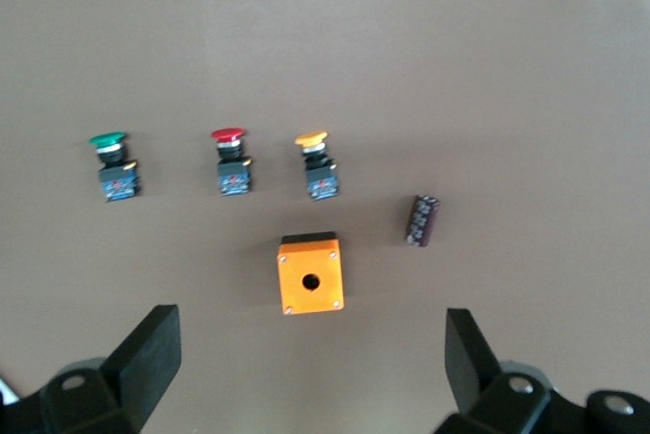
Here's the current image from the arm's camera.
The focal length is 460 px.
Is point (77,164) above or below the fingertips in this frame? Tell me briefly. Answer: In the frame, point (77,164) is above the fingertips.
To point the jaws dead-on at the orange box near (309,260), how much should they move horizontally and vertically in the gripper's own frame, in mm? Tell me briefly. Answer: Move the gripper 30 millimetres left and 108 millimetres down.
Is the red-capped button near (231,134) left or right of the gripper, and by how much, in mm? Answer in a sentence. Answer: The left-right offset of the red-capped button near (231,134) with respect to the end effector is 123 millimetres left.
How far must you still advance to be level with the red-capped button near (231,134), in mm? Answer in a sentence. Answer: The approach depth from the fingertips to the red-capped button near (231,134) is about 383 millimetres.
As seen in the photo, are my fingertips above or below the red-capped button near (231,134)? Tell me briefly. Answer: In the photo, the fingertips are below the red-capped button near (231,134).
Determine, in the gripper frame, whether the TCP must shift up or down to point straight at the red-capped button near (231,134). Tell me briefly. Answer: Move up.
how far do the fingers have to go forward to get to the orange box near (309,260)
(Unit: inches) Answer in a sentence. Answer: In the pointing direction, the distance still to close between the jaws and the orange box near (309,260) is 14 inches.
